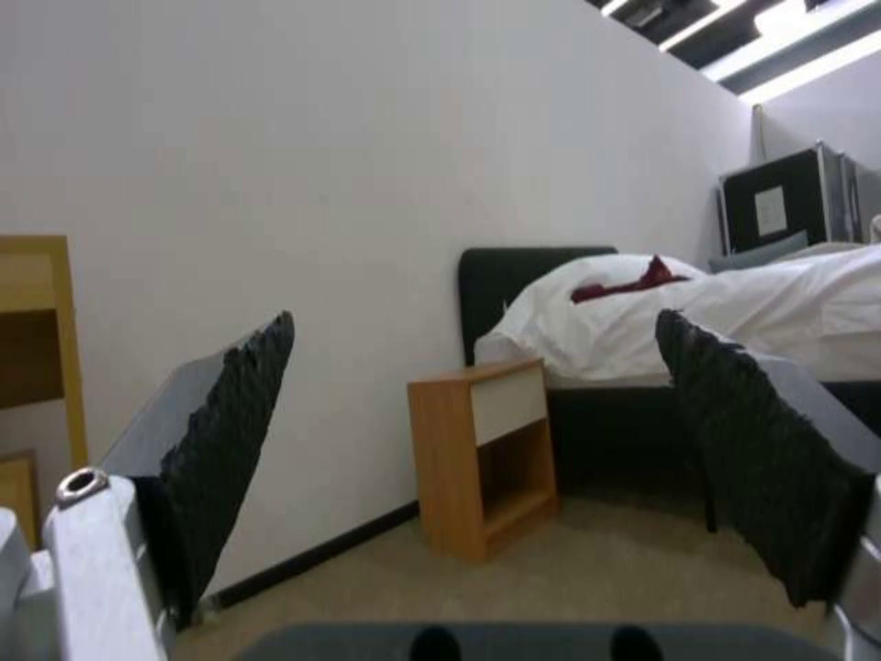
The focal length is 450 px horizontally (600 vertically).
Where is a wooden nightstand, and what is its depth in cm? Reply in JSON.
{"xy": [478, 419], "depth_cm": 133.3}
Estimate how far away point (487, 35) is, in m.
2.221
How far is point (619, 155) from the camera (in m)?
2.960
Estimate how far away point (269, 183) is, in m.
1.507
